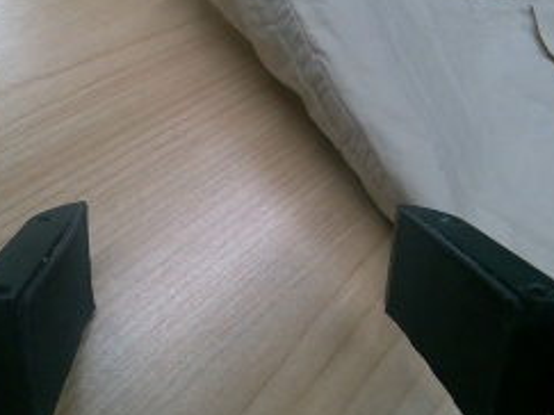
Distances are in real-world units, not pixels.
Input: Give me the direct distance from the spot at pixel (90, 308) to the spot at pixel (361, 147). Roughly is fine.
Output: About 8 cm apart.
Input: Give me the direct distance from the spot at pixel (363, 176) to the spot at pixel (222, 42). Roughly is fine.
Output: About 6 cm apart.
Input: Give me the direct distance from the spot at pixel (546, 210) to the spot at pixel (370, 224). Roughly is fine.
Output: About 5 cm apart.
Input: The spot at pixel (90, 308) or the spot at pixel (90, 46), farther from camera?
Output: It's the spot at pixel (90, 46).
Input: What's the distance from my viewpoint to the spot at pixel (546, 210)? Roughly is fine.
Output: It's roughly 15 cm from the lens.
